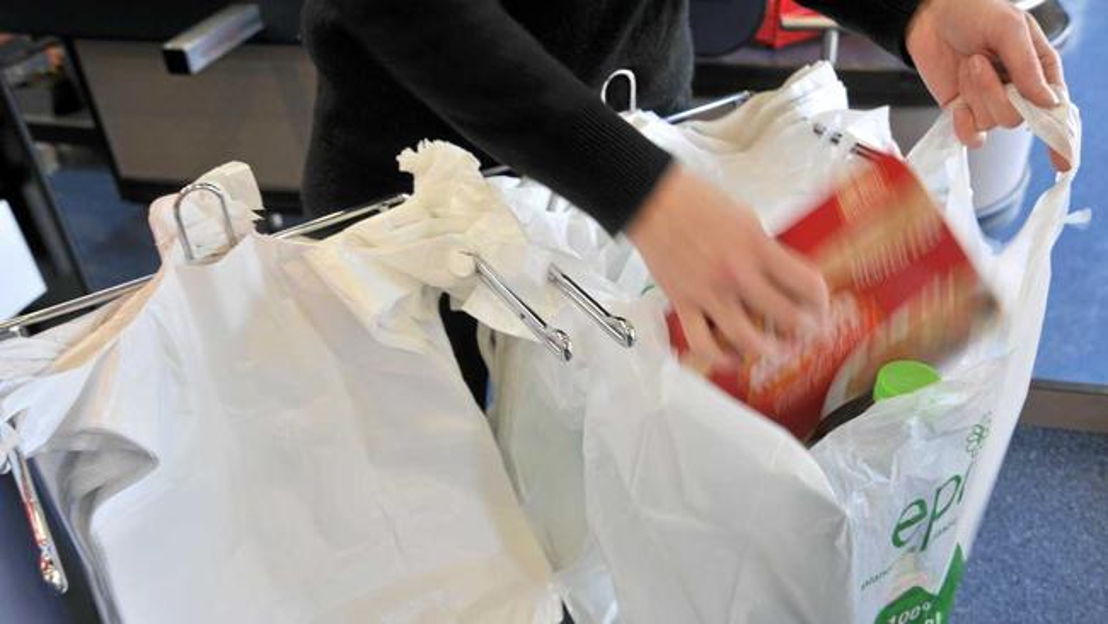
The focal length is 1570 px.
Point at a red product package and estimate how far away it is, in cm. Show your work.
Position in the image: (868, 299)
Endpoints: (762, 411), (940, 213)
Size in pixels = sqrt((940 - 762)**2 + (411 - 213)**2) = 266 px
True size ~ 17.8 cm
Depth = focal length * true size / size in pixels = 1570 * 17.8 / 266 = 105.1 cm
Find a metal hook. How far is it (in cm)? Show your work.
Position in the image: (524, 311)
Endpoints: (467, 254), (571, 358)
Size in pixels = sqrt((571 - 467)**2 + (358 - 254)**2) = 147 px
True size ~ 10.1 cm
Depth = focal length * true size / size in pixels = 1570 * 10.1 / 147 = 107.9 cm
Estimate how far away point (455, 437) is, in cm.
117.7
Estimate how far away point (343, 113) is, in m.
1.346
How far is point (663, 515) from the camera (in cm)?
108.5
